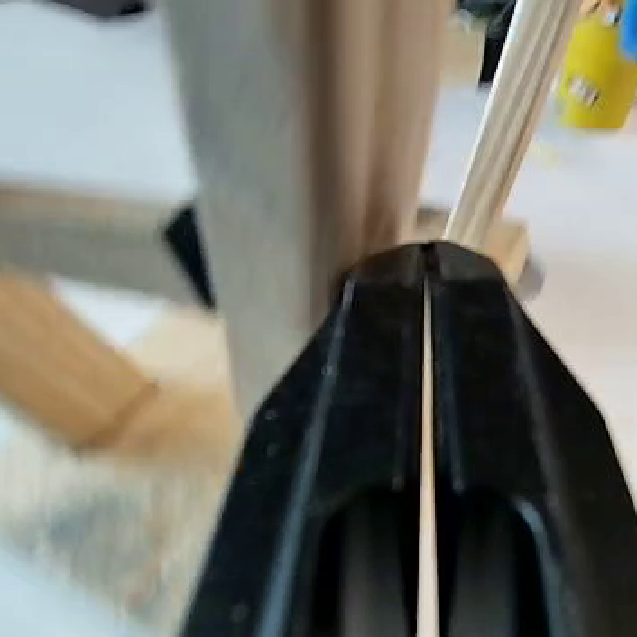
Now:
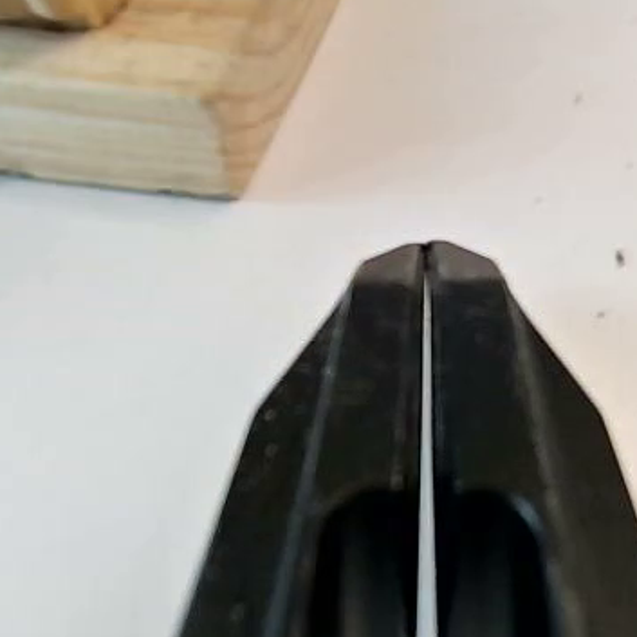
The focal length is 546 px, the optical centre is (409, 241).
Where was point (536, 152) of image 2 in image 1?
out of view
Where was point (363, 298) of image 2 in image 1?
on the gripper
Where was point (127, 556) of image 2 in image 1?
out of view
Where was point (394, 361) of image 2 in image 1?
on the gripper
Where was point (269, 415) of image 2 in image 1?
on the gripper
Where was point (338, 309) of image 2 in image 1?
on the gripper
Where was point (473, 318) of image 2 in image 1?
on the gripper
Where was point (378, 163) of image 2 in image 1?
out of view
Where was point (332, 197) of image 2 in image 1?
out of view
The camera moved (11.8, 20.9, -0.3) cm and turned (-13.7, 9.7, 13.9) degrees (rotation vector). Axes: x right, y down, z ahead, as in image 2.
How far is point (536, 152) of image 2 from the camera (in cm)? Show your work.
Same point in image 1: out of view, so can't triangulate
Depth by eye ≈ 14.9 cm
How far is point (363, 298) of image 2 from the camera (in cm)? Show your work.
Same point in image 1: it moves with the camera, so can't triangulate
Depth by eye ≈ 7.4 cm
